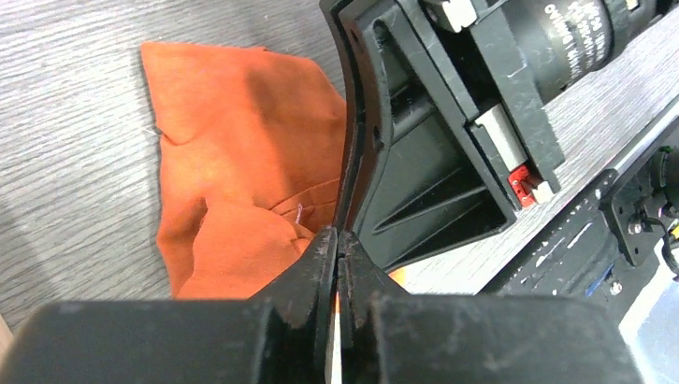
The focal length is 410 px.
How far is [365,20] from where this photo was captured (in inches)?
4.34

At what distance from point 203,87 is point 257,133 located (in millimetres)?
32

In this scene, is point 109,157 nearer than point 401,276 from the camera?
Yes

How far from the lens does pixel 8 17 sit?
0.155 m

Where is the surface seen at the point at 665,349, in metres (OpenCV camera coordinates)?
(0.301, 0.146, 0.368)

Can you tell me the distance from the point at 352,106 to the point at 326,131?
51 millimetres

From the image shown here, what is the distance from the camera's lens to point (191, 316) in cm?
3.4

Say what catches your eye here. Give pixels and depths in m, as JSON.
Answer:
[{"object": "orange cloth", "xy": [237, 140], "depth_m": 0.192}]

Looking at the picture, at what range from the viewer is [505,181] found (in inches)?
5.69

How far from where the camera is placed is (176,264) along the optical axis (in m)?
0.173

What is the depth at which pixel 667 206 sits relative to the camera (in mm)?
359

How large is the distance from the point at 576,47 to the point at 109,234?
18.6 centimetres

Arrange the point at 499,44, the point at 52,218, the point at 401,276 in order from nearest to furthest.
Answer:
the point at 499,44 < the point at 52,218 < the point at 401,276

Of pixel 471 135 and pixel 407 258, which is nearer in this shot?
pixel 471 135

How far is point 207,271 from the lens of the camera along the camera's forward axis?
154mm

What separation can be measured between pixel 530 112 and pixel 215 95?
13.6 cm

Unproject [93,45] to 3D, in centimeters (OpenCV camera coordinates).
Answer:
(-10.3, -6.2, 16.8)

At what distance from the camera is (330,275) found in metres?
0.099
